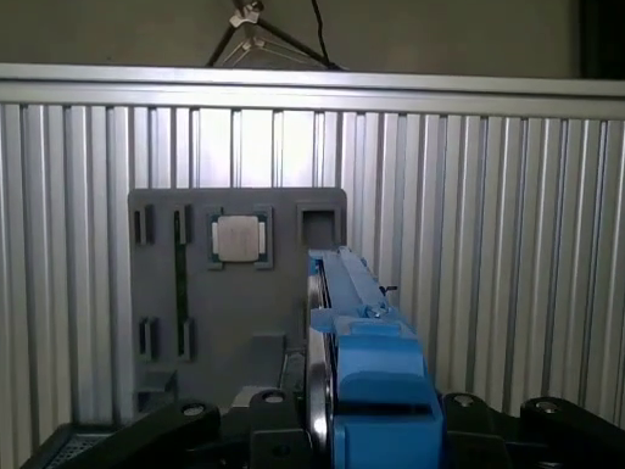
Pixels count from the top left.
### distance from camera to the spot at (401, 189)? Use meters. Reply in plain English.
That's 0.467 meters.

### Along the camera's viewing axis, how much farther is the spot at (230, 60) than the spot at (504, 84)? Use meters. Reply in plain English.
My estimate is 0.617 meters.

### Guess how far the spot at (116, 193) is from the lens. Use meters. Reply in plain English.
It's about 0.454 meters away.

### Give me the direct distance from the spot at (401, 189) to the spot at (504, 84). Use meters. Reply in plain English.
0.139 meters

